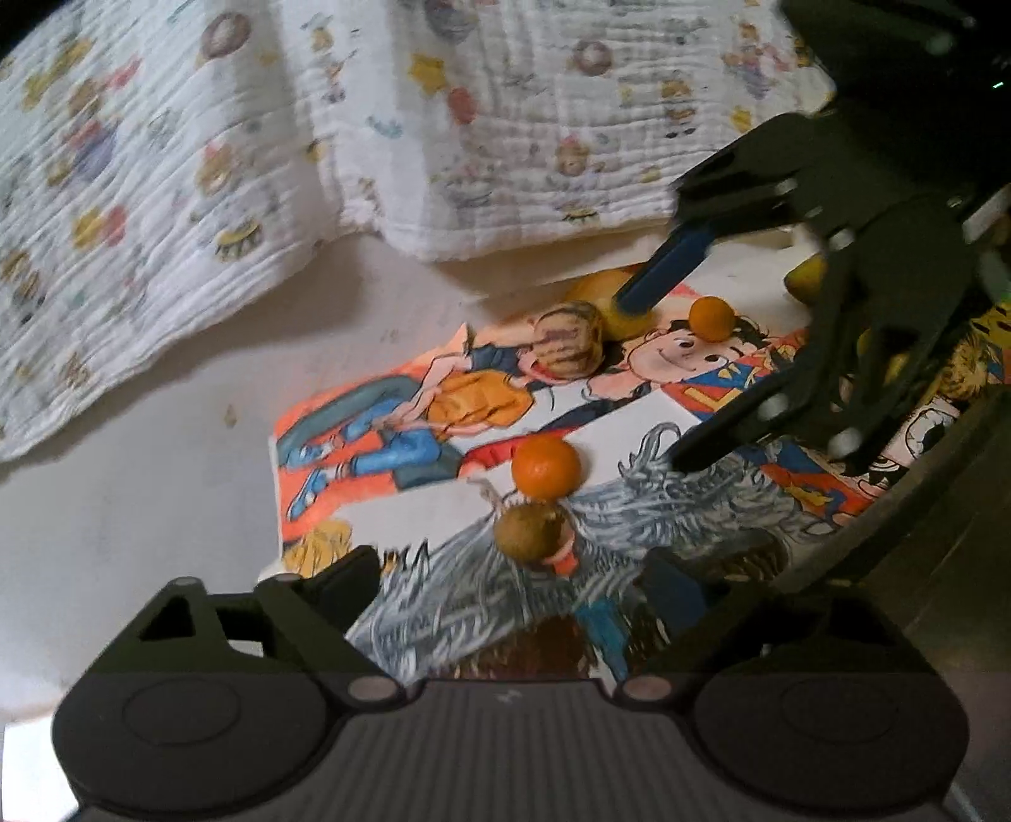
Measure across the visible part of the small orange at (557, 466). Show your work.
Actual span: about 3.6 cm
Endpoints: (511, 473), (583, 463)
Apparent span = sqrt((583 - 511)^2 + (473 - 463)^2) = 73 px
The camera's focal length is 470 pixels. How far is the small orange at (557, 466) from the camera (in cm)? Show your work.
Depth = focal length * actual span / apparent span = 470 * 3.6 / 73 = 23.2 cm
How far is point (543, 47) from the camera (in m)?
0.251
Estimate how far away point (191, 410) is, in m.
0.315
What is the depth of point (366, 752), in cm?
4.5
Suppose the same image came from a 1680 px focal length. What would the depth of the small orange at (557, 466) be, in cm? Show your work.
Depth = focal length * actual span / apparent span = 1680 * 3.6 / 73 = 82.8 cm
